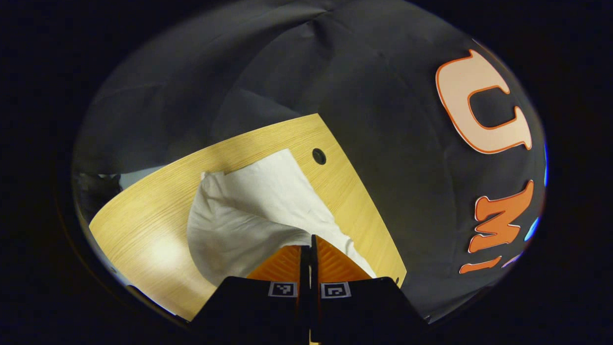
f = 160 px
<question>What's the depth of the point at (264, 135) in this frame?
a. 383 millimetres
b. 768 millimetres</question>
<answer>a.</answer>
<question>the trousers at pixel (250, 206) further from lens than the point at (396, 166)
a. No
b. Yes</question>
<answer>a.</answer>
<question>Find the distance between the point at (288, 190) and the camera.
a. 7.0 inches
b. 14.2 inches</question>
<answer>b.</answer>
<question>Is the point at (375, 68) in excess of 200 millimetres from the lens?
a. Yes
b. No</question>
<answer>a.</answer>
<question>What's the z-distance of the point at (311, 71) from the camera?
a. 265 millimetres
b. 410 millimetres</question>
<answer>b.</answer>
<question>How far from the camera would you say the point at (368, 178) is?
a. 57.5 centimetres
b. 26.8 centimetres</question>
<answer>a.</answer>
